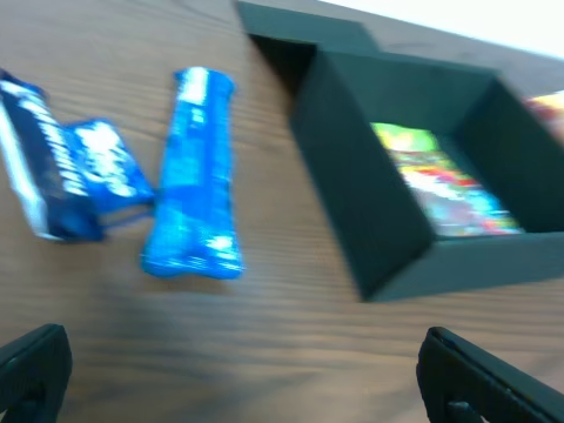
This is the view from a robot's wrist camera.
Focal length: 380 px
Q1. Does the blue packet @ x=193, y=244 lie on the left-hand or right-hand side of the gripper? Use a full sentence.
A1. In the photo, the blue packet @ x=193, y=244 is found to the left of the gripper.

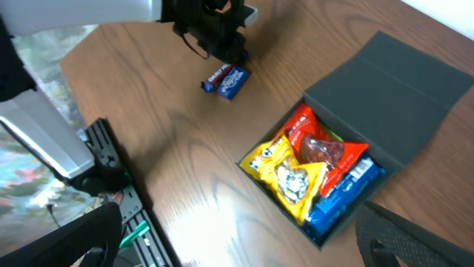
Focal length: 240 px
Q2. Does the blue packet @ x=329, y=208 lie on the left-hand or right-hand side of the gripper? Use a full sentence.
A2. In the photo, the blue packet @ x=329, y=208 is found to the right of the gripper.

